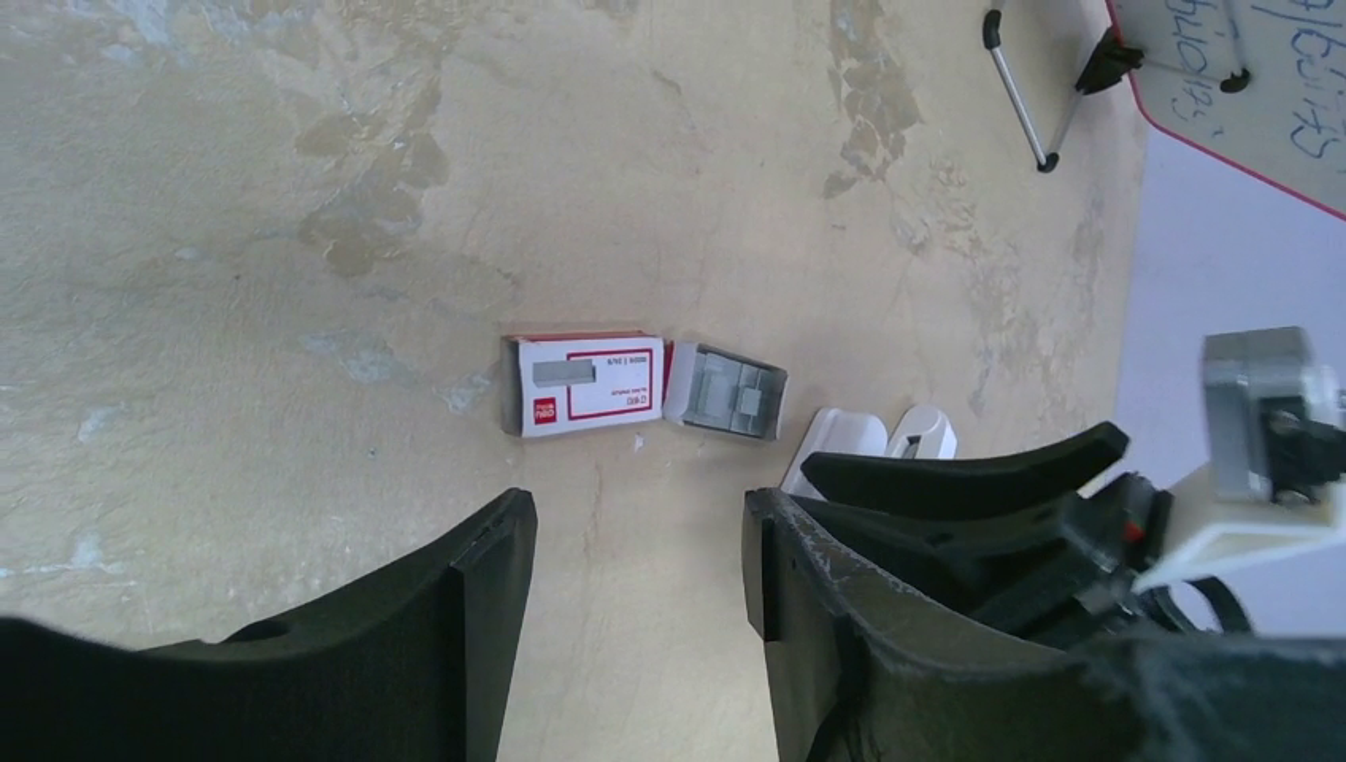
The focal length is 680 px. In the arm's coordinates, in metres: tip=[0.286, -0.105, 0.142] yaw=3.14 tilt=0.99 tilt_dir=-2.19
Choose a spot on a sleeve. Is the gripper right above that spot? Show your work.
Sleeve: at (594, 386)
Going straight down, the gripper lands at: (419, 434)
Offset right in the image ≈ 0.066 m
Offset up in the image ≈ 0.015 m
Image right, in the arm's axes = (cos(yaw), sin(yaw)) = (cos(3.14), sin(3.14)) = (-1.000, 0.002)
Image up, in the arm's axes = (-sin(yaw), cos(yaw)) = (-0.002, -1.000)
Move = offset right × image right + offset up × image up = 0.066 × (-1.000, 0.002) + 0.015 × (-0.002, -1.000) = (-0.066, -0.015) m
New position = tip + move = (0.286, -0.105) + (-0.066, -0.015) = (0.220, -0.120) m
Distance to move = √((-0.066)² + (-0.015)²) = 0.068 m
Lined up (within 0.02 m)? 0.068 ≥ 0.02, so no
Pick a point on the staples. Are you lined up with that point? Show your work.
Staples: at (729, 388)
Going straight down, the gripper lands at: (419, 434)
Offset right in the image ≈ 0.151 m
Offset up in the image ≈ 0.010 m
Image right, in the arm's axes = (cos(yaw), sin(yaw)) = (cos(3.14), sin(3.14)) = (-1.000, 0.002)
Image up, in the arm's axes = (-sin(yaw), cos(yaw)) = (-0.002, -1.000)
Move = offset right × image right + offset up × image up = 0.151 × (-1.000, 0.002) + 0.010 × (-0.002, -1.000) = (-0.151, -0.010) m
New position = tip + move = (0.286, -0.105) + (-0.151, -0.010) = (0.135, -0.115) m
Distance to move = √((-0.151)² + (-0.010)²) = 0.151 m
Lined up (within 0.02 m)? 0.151 ≥ 0.02, so no
